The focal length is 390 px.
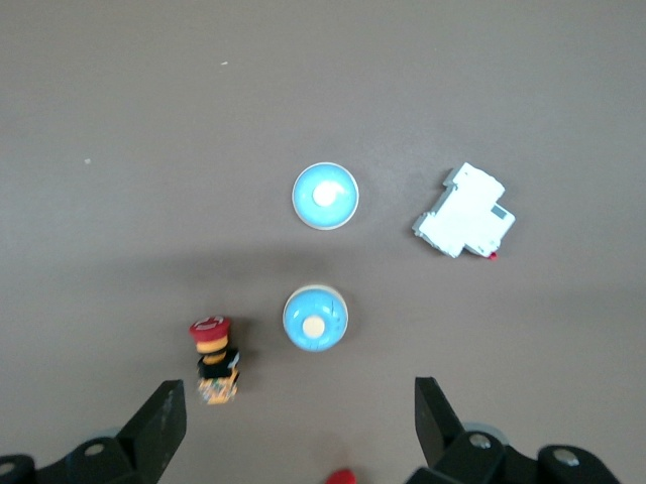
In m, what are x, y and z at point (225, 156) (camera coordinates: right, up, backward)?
(-0.098, 0.085, -0.383)

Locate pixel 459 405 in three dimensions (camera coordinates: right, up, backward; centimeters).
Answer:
(13.7, -16.5, -39.5)

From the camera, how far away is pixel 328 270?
0.390m

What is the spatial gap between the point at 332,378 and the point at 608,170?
1.108 feet

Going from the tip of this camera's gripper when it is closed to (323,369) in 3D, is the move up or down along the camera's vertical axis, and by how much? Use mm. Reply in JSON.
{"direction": "down", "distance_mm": 69}

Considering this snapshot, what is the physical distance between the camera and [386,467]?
402mm

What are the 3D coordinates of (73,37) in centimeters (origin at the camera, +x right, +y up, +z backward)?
(-24.5, 20.1, -37.7)

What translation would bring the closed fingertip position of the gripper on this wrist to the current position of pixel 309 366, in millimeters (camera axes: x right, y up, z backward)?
(-5, -66, -233)

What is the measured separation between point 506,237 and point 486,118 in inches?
4.60

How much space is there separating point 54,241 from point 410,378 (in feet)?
1.270

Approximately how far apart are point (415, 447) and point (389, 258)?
0.650ft

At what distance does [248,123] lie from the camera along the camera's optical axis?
14.96 inches

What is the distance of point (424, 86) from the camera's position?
37.2cm

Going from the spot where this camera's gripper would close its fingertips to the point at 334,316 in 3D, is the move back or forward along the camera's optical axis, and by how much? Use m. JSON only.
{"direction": "forward", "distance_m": 0.196}

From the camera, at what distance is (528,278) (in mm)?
383

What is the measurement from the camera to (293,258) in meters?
0.390

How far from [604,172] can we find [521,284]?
13.3cm

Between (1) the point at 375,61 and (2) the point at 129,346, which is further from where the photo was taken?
(2) the point at 129,346

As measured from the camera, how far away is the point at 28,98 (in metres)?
0.382

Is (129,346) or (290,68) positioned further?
(129,346)

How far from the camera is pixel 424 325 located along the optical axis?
390mm

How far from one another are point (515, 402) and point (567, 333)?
0.287 ft

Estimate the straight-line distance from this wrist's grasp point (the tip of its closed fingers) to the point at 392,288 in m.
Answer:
0.239

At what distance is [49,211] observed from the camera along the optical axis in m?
0.390
